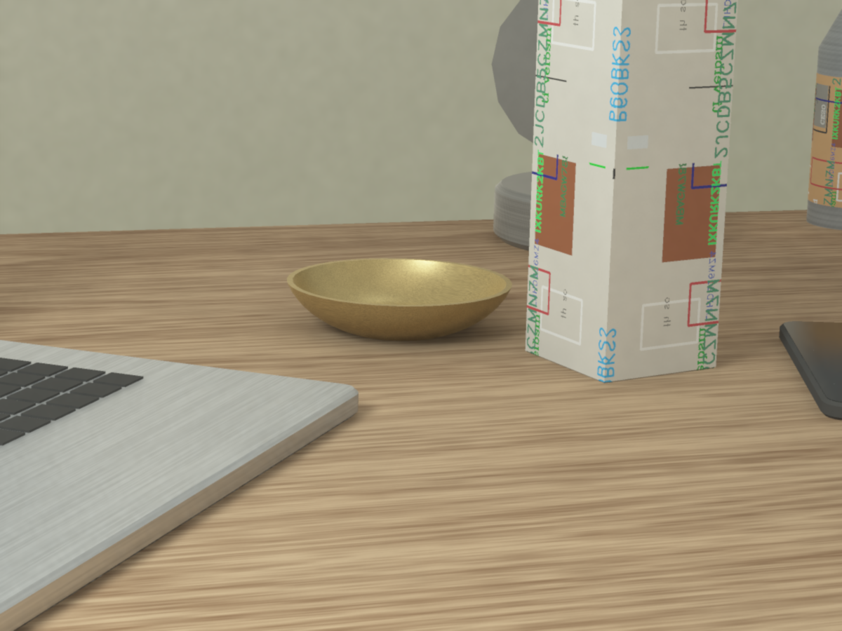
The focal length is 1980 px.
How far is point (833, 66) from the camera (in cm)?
130.4
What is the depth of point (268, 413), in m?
0.818
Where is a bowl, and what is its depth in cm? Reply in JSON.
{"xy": [398, 290], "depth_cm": 105.8}
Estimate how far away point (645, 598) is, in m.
0.658
